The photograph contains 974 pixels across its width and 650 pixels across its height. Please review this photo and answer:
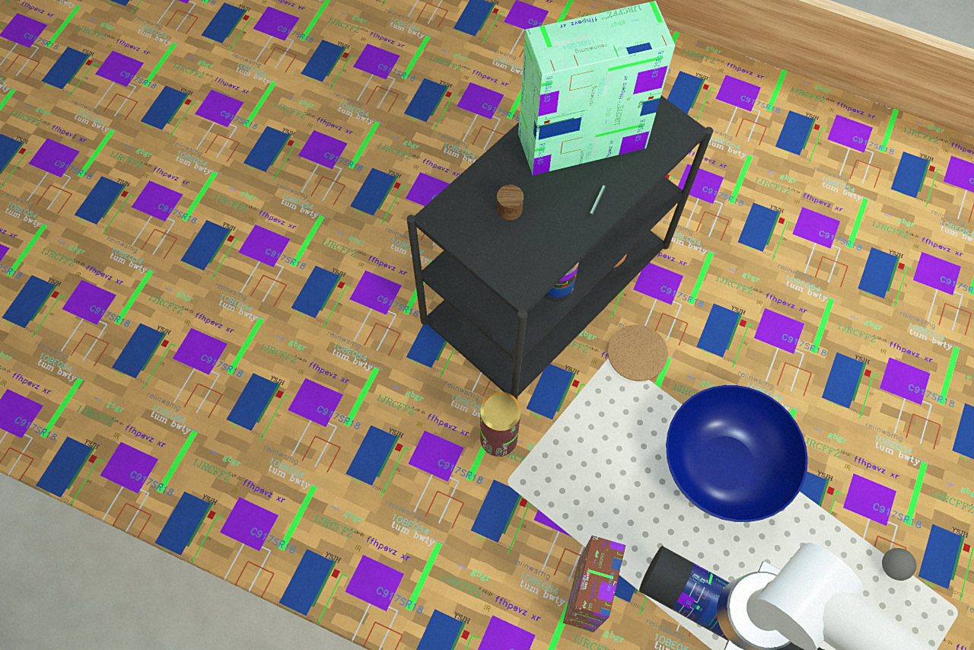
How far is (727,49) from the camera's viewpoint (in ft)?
5.477

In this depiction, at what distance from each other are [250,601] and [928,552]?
141.2 cm

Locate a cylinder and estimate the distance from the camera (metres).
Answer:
[510,202], 1.156 metres

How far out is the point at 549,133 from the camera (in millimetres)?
1129

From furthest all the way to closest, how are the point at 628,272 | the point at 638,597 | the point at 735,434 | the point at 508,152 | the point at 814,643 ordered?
the point at 628,272 → the point at 735,434 → the point at 638,597 → the point at 508,152 → the point at 814,643

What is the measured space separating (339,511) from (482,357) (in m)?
0.299

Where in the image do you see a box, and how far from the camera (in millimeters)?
(592, 86), 1067 millimeters

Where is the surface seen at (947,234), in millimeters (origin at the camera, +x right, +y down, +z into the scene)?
(722, -141, 1533)

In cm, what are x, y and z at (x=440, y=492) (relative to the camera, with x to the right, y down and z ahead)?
(-6.4, 23.3, 136.6)

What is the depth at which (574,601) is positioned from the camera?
3.847ft

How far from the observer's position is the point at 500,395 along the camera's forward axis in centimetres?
128.1

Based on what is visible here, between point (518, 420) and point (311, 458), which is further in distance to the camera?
point (311, 458)

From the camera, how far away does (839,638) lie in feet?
2.869

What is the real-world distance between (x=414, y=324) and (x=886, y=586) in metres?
0.752

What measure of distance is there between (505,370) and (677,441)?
265 millimetres

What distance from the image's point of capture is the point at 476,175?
1.204 meters

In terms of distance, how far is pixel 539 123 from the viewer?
1.105m

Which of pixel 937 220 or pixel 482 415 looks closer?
pixel 482 415

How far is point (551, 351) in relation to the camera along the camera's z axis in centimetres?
143.8
